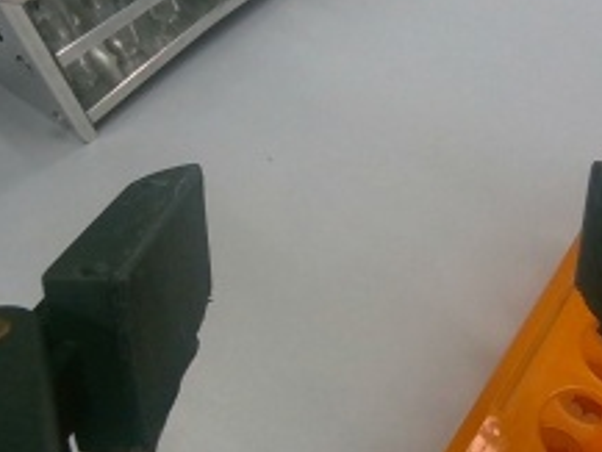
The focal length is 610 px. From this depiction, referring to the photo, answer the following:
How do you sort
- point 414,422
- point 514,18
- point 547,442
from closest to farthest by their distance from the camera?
point 547,442, point 414,422, point 514,18

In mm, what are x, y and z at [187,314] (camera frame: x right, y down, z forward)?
(-17, 13, 92)

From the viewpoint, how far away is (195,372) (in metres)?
0.197

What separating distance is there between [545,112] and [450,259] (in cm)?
8.2

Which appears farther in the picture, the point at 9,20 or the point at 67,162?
the point at 67,162

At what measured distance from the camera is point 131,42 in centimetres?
25.6

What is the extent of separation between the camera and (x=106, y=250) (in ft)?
0.252

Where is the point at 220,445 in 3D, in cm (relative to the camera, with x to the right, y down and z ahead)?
(-2.3, 6.5, 18.4)

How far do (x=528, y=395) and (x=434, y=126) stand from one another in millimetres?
136

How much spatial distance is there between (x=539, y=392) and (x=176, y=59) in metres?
0.221

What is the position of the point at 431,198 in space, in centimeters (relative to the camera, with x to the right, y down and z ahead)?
(4.9, -1.0, 22.3)

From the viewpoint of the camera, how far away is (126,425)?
0.075 metres

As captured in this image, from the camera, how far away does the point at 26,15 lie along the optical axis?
0.213 m

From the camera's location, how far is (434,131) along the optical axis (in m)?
0.241

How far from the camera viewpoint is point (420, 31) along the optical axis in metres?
0.276

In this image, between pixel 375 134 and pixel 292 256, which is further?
pixel 375 134

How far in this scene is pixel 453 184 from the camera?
0.741 feet

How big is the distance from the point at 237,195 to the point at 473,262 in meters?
0.092

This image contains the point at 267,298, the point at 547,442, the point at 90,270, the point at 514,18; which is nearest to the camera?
the point at 90,270

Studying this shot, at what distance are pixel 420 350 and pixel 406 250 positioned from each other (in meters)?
0.037

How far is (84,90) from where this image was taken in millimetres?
249

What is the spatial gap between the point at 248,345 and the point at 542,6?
8.24 inches

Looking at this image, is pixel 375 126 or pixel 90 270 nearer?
pixel 90 270
